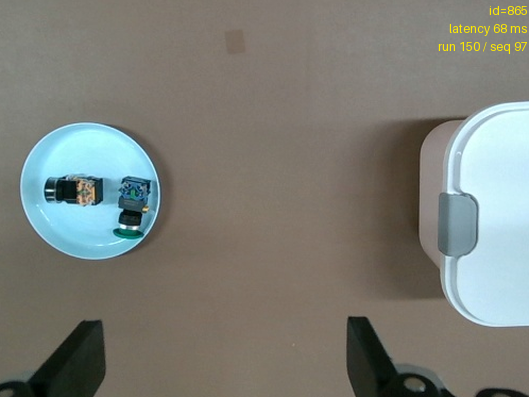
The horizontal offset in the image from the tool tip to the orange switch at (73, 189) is 0.22m to the left.
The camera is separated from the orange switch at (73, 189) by 0.53m.
